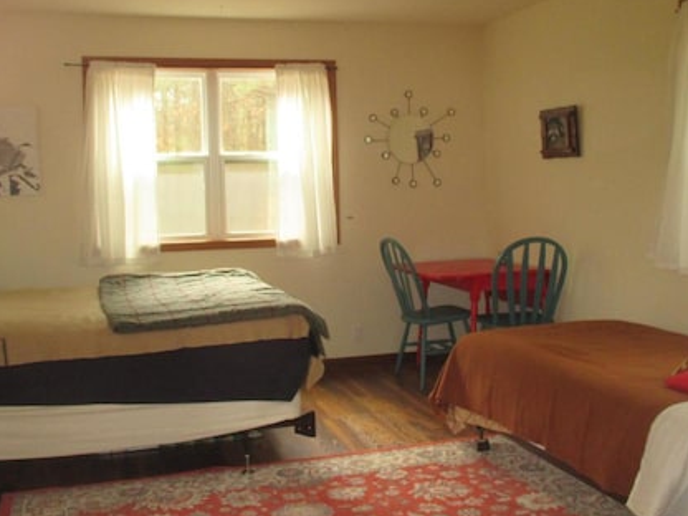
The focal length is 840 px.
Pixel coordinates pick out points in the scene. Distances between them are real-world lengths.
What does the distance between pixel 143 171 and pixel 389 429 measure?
7.37 feet

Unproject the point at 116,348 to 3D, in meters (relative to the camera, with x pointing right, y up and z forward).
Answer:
(-0.94, -0.37, 3.50)

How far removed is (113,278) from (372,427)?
1704 millimetres

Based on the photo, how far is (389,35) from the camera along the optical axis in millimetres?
5746

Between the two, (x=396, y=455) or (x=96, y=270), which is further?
(x=96, y=270)

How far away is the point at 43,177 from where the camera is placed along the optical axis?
5231 mm

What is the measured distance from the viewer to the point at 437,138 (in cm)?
590

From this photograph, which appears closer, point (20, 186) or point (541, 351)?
point (541, 351)

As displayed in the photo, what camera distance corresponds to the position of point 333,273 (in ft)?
18.9

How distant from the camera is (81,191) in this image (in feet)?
17.2

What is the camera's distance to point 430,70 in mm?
5852

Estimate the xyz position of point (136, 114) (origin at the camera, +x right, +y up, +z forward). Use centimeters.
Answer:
(-129, 89, 522)

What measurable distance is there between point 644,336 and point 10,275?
12.2 ft

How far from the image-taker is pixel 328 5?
5087 mm

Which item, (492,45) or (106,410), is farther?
(492,45)

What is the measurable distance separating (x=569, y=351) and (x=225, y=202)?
282 centimetres

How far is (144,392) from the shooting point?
3.55 metres

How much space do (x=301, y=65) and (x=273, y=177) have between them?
2.51 feet

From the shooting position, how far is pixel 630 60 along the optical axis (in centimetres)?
437

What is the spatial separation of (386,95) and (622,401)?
340cm

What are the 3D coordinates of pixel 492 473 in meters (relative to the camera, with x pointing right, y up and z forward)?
(0.64, -0.93, 3.63)
